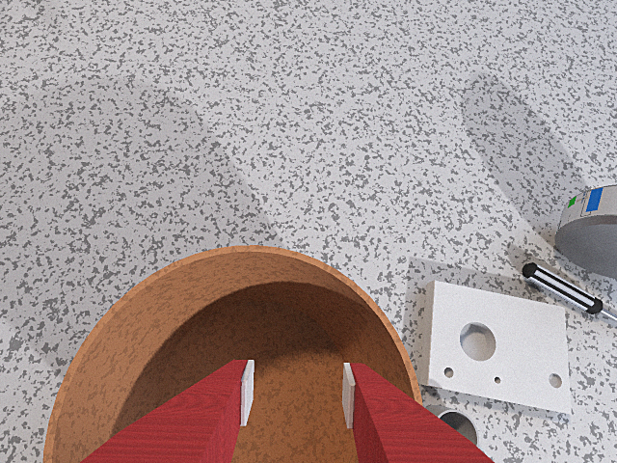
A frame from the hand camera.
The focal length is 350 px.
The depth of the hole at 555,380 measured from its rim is 0.4 centimeters.
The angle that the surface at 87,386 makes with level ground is 87°.
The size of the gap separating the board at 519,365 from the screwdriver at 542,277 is 1.0 centimeters.
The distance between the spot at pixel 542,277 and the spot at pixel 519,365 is 7.3 centimeters.
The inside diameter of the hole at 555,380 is 1.0 centimeters.
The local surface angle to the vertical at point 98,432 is 7°.
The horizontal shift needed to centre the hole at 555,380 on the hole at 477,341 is 6.0 centimeters.
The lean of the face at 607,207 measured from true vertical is 32°.
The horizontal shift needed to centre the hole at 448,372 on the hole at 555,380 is 7.8 centimeters.
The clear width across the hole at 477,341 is 2.7 centimeters.
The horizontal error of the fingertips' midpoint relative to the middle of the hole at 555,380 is 19.2 centimeters.
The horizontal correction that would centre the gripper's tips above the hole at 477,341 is 13.9 centimeters.
